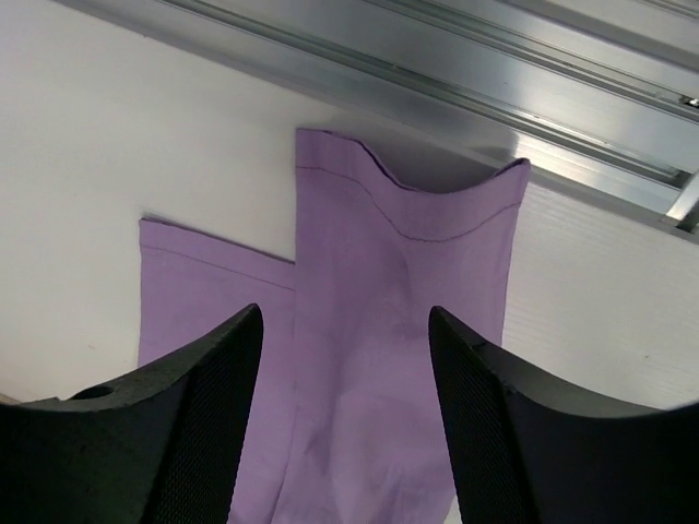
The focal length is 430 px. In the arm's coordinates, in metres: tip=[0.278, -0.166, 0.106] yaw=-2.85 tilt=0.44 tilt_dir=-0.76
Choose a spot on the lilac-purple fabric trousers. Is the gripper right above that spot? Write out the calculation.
Lilac-purple fabric trousers: pixel (345, 444)
Going straight down, the gripper lands at: (386, 214)
Error right in the image: about -0.020 m
Error up in the image: about -0.183 m
Image right, in the arm's axes = (cos(yaw), sin(yaw)) = (cos(-2.85), sin(-2.85)) = (-0.958, -0.287)
Image up, in the arm's axes = (-sin(yaw), cos(yaw)) = (0.287, -0.958)
Move = error right * image right + error up * image up = -0.020 * (-0.958, -0.287) + (-0.183) * (0.287, -0.958) = (-0.033, 0.181) m
Goal = tip + move = (0.278, -0.166) + (-0.033, 0.181) = (0.245, 0.015) m
Length of the move = sqrt((-0.033)^2 + 0.181^2) = 0.184 m
Lined up (within 0.02 m)? 0.184 >= 0.02, so no
